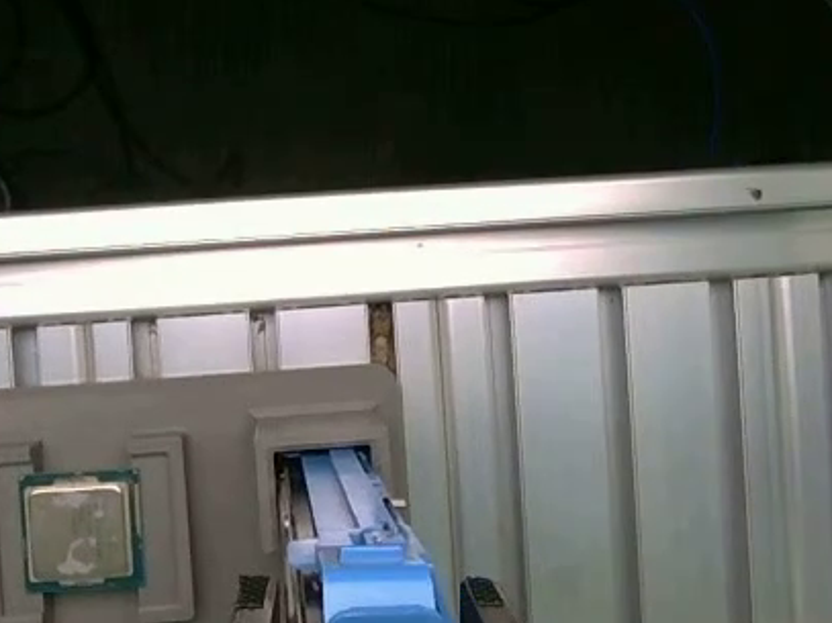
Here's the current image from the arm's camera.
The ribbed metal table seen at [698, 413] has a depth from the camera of 28.0 centimeters.
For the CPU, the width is 3.6 centimeters.
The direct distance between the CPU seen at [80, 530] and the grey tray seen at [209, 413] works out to 5.3 centimeters.
